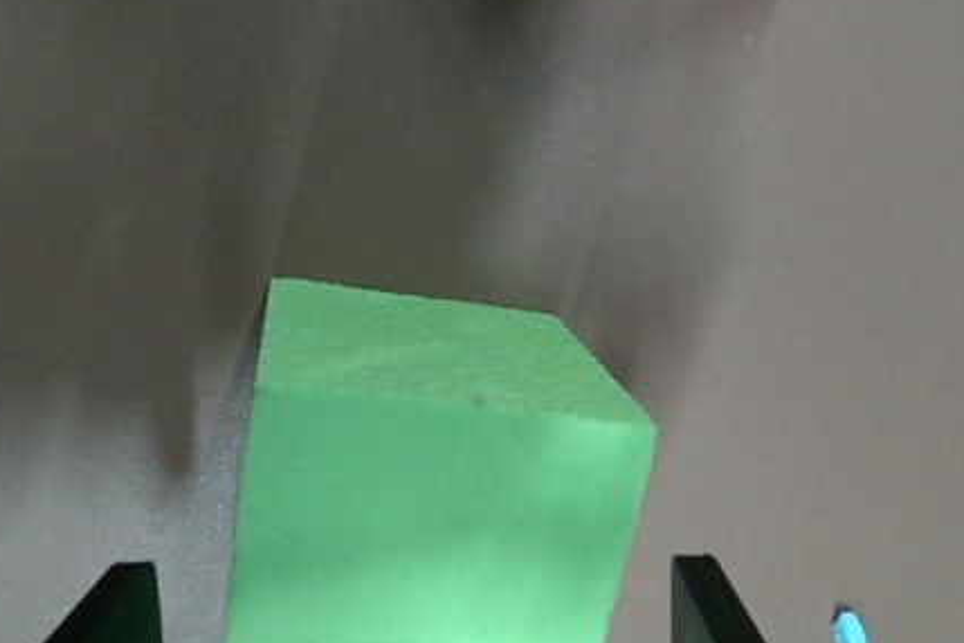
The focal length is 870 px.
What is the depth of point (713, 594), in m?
0.135
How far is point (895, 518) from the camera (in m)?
0.215
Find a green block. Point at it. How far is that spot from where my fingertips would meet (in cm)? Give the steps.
Where the fingertips would meet: pixel (417, 576), depth ≈ 16.4 cm
Green block: pixel (448, 459), depth ≈ 12.6 cm
Ahead = object depth - fingertip depth = 12.6 - 16.4 = -3.8 cm
Right of the fingertips ≈ 0.7 cm
Down from the fingertips ≈ -3.1 cm
Total distance = sqrt(ahead^2 + right^2 + down^2) = sqrt((-3.8)^2 + 0.7^2 + (-3.1)^2) = 5.0 cm
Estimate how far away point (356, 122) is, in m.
0.174
